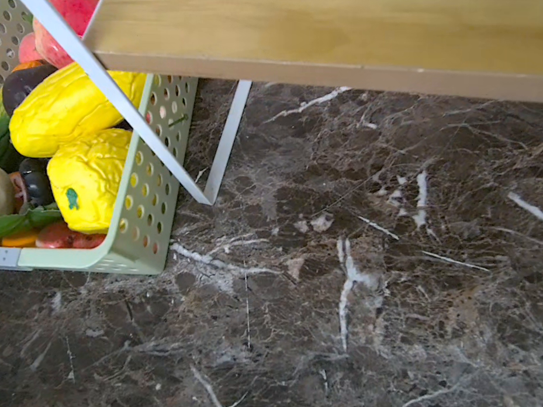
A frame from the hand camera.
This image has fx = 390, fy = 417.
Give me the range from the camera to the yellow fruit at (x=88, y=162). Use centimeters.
Somewhere near 25.1 cm.

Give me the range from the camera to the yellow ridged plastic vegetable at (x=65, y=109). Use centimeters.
Somewhere near 27.2 cm.

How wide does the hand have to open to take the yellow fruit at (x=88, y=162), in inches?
Just about 2.0 in.

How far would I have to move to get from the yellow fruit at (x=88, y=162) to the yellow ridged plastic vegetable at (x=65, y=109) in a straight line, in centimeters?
It's about 5.0 cm.

